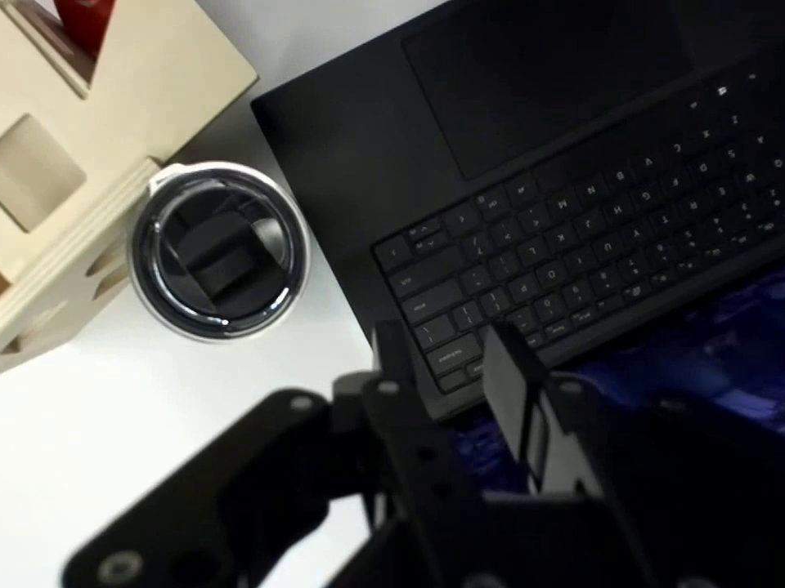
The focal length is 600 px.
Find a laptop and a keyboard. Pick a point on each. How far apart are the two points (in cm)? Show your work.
Laptop: at (560, 158), depth ~ 36.0 cm
Keyboard: at (719, 168), depth ~ 36.3 cm
Gap in the image plane ~ 9.8 cm
Depth gap = 36.3 - 36.0 = 0.3 cm
Total distance = sqrt(gap in the image plane**2 + depth gap**2) = sqrt(9.8**2 + 0.3**2) = 9.8 cm
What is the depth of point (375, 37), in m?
0.351
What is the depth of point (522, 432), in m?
0.141
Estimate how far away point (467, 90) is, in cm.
35.4
